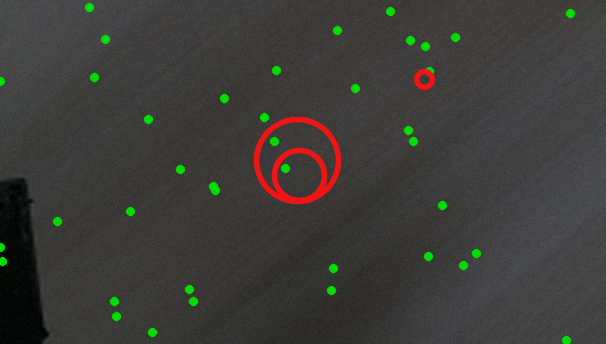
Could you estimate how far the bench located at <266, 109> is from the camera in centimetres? The distance between the lens and the bench located at <266, 109> is 18.2 cm.
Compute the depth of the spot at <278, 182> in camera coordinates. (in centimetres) Looking through the camera, the spot at <278, 182> is about 18.1 cm away.
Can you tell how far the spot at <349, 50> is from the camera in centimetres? From the look of it, the spot at <349, 50> is 18.2 cm from the camera.
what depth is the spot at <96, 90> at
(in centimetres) In camera coordinates, the spot at <96, 90> has a depth of 18.1 cm.
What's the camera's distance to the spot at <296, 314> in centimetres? From the lens, the spot at <296, 314> is about 18.0 cm away.
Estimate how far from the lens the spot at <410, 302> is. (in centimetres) The spot at <410, 302> is at a depth of 18.0 cm.
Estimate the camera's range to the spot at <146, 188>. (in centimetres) The spot at <146, 188> is at a depth of 18.1 cm.
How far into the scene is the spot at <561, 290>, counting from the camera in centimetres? From where the picture was taken, the spot at <561, 290> is about 18.1 cm away.
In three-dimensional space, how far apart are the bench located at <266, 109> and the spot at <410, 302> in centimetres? The spot at <410, 302> lies at a distance from the bench located at <266, 109> of about 6.5 cm.
